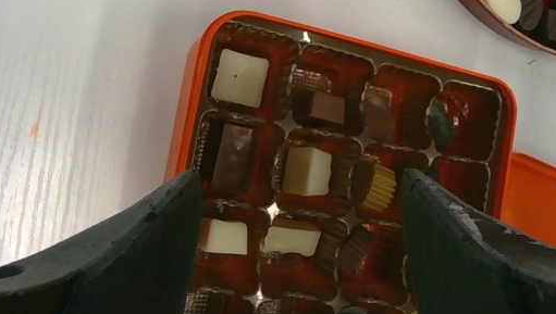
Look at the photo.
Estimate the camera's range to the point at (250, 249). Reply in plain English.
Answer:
I'd say 241 millimeters.
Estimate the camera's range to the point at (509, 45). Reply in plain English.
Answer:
It's roughly 328 millimeters from the lens.
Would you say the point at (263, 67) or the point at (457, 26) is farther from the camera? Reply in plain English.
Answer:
The point at (457, 26), by depth.
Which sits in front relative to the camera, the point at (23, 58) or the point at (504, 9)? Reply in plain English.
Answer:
The point at (23, 58), I think.
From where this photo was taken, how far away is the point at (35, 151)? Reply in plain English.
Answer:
242 millimeters from the camera.
